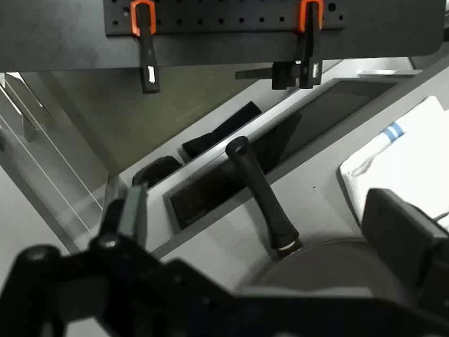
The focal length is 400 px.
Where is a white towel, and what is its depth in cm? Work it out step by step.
Location: (415, 160)
Opposite edges: (381, 132), (441, 214)
Size in pixels = √((441 − 381)² + (214 − 132)²) = 102 px
Physical size ≈ 15.9 cm
Depth = focal length × physical size ÷ size in pixels = 400 × 15.9 ÷ 102 = 62.4 cm
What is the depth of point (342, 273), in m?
0.62
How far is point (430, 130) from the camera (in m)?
0.58
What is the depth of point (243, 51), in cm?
52.3
